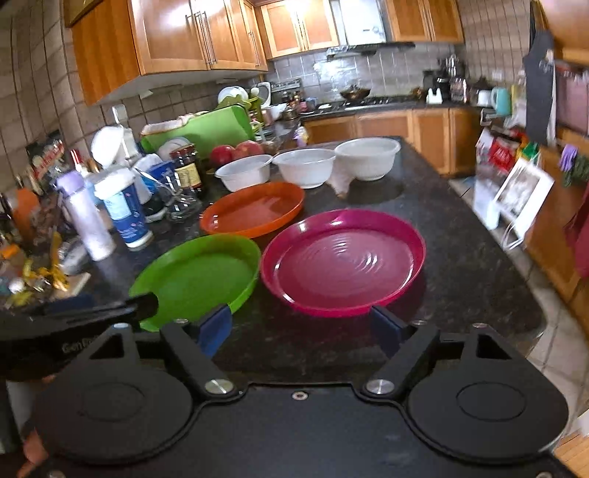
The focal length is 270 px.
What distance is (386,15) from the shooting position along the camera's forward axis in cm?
206.8

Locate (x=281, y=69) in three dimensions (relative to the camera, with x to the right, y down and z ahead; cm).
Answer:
(-24.7, -208.1, 283.6)

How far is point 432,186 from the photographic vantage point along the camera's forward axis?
0.466 meters

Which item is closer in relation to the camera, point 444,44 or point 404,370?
point 404,370

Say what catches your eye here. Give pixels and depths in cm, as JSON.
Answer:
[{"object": "pink plate", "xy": [342, 261], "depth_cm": 33.3}, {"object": "green plate", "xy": [194, 276], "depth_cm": 36.4}]

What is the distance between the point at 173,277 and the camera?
36.9 cm

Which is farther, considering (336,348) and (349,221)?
(349,221)

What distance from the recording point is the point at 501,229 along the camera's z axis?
1831 mm

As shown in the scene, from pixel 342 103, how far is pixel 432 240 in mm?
2979

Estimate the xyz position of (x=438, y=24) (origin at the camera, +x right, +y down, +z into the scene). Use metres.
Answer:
(1.483, -2.371, 1.991)

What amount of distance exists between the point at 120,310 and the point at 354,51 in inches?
125.35

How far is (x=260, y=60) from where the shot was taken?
225.4cm

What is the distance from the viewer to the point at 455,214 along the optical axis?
37.5cm

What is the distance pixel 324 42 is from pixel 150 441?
318.9 cm

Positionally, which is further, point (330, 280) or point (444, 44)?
point (444, 44)

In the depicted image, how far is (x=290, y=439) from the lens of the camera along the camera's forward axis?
0.042 m

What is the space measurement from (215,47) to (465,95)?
2.343 m

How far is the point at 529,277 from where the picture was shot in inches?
54.12
